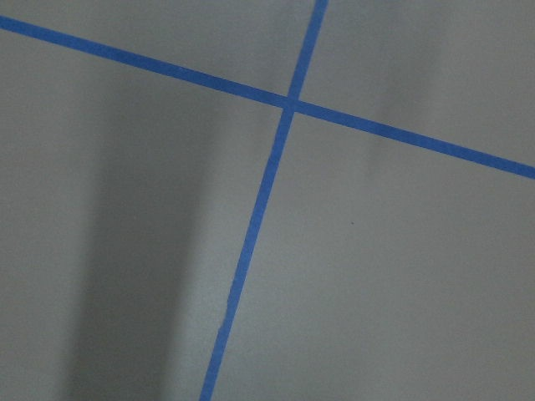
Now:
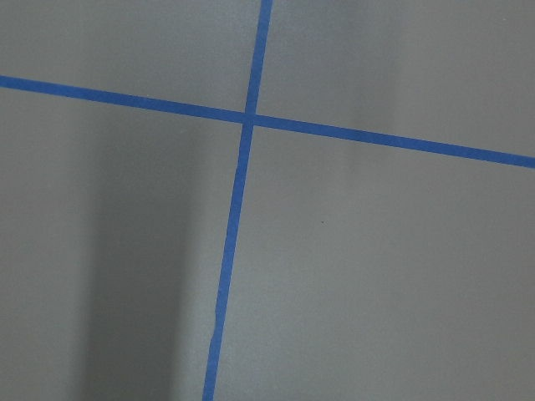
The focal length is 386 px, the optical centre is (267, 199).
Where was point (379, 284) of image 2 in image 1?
[401, 296]
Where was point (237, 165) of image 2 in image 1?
[271, 153]
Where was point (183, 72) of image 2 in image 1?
[226, 43]
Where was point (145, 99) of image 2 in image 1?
[181, 68]
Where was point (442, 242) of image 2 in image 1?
[473, 261]
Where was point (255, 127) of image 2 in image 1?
[296, 114]
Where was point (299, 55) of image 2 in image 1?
[355, 41]
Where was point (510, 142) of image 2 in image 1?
out of view
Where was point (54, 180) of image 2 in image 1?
[75, 143]
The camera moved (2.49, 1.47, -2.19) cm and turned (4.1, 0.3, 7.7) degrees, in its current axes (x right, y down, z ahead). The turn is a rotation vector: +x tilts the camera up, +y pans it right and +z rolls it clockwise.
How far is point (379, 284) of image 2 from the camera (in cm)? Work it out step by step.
Match in image 1: (401, 296)
Lens distortion: small
Without the rotation = (401, 296) rotated by (-4.1, -0.3, -7.7) degrees = (415, 306)
Disparity in x = 415 - 379 = 36 px
Pixels from centre = 415 - 267 = 148 px
Depth = (focal length × move right - pixels from centre × move ahead) / disparity = (386 × 2.49 - 148 × (-2.19)) / 36 = (961.14 - (-324.12)) / 36 = 1285.26 / 36 = 35.7 cm
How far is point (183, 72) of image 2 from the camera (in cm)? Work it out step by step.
Match in image 1: (226, 43)
Lens distortion: small
Without the rotation = (226, 43) rotated by (-4.1, -0.3, -7.7) degrees = (207, 81)
Disparity in x = 207 - 183 = 24 px
Pixels from centre = 207 - 267 = -60 px
Depth = (focal length × move right - pixels from centre × move ahead) / disparity = (386 × 2.49 - (-60) × (-2.19)) / 24 = (961.14 - 131.4) / 24 = 829.74 / 24 = 34.6 cm
